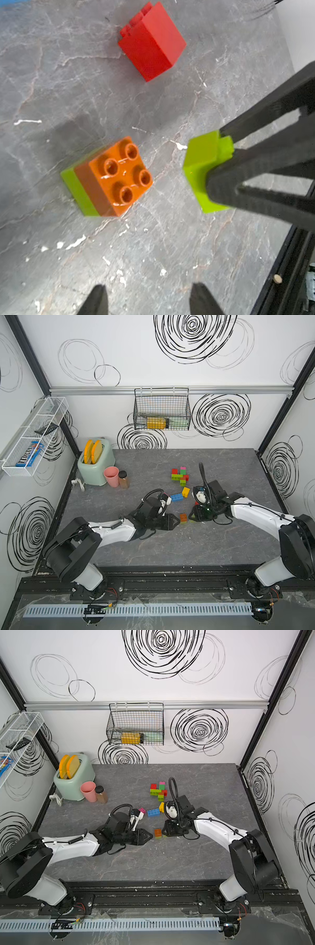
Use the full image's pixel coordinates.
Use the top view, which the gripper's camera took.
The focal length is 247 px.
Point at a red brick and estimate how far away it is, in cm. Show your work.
Position in the image: (153, 42)
Endpoints: (129, 59), (174, 24)
Apparent size = √((174 - 129)² + (59 - 24)²) = 57 px
Actual size ≈ 4.4 cm
Distance from the camera = focal length × actual size / apparent size = 247 × 4.4 / 57 = 19.1 cm
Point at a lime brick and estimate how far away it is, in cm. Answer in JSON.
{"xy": [201, 167], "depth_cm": 13.0}
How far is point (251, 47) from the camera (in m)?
0.38
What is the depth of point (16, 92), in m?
0.14
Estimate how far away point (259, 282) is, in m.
0.29
